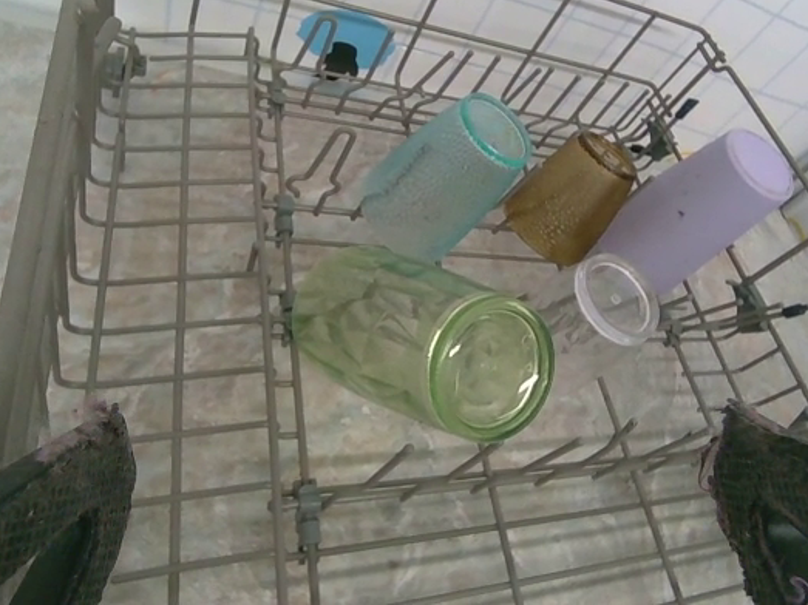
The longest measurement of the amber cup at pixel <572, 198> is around 10 centimetres.
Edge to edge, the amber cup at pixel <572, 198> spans 6 centimetres.
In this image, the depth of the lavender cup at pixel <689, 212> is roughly 43 centimetres.
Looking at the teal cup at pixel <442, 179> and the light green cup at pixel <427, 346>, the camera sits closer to the light green cup.
